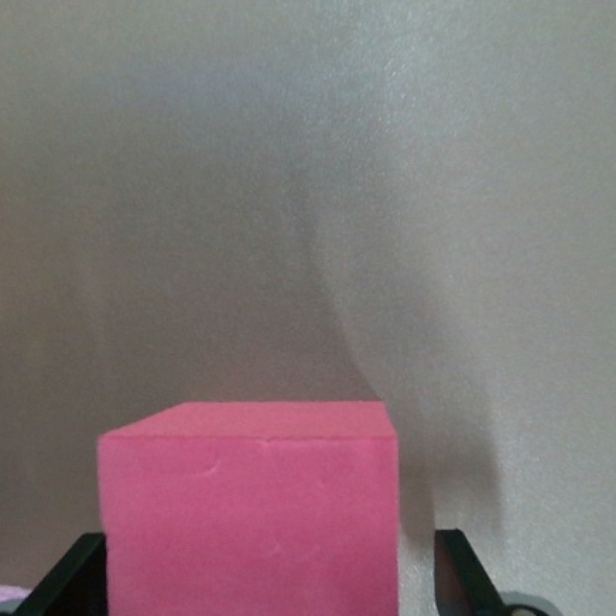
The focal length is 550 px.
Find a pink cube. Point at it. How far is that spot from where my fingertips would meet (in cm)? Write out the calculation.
Where the fingertips would meet: pixel (275, 540), depth ≈ 16.4 cm
Pink cube: pixel (249, 514), depth ≈ 10.9 cm
Forward = object depth - fingertip depth = 10.9 - 16.4 = -5.5 cm
Right of the fingertips ≈ -0.2 cm
Down from the fingertips ≈ -2.5 cm
Distance = √(forward² + right² + down²) = √((-5.5)² + (-0.2)² + (-2.5)²) = 6.0 cm
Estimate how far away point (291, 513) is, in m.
0.11
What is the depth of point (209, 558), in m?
0.11
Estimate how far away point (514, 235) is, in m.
0.16
